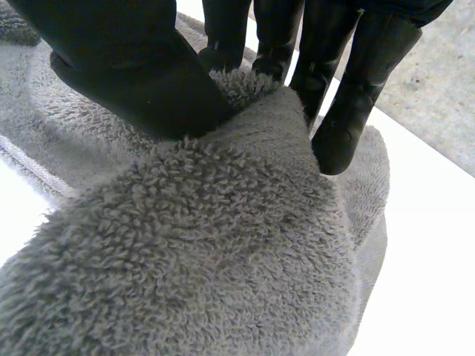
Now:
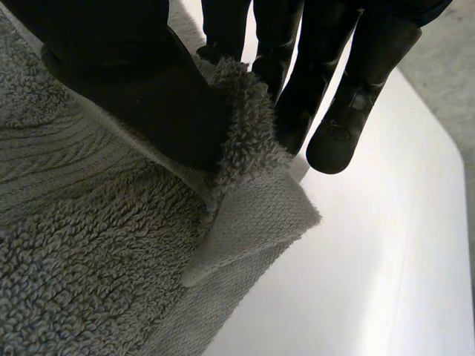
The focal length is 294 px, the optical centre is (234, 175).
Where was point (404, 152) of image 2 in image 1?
out of view
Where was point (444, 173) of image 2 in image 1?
out of view
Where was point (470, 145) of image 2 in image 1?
out of view
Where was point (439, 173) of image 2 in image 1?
out of view
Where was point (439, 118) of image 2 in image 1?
out of view
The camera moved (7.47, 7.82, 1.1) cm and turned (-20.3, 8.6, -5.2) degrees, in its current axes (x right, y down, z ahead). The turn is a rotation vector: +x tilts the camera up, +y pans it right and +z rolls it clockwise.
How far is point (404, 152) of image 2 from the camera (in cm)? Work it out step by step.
Same point in image 1: out of view, so can't triangulate
Depth by eye ~ 44.2 cm
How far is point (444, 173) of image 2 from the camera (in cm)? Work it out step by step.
Same point in image 1: out of view, so can't triangulate
Depth by eye ~ 49.5 cm
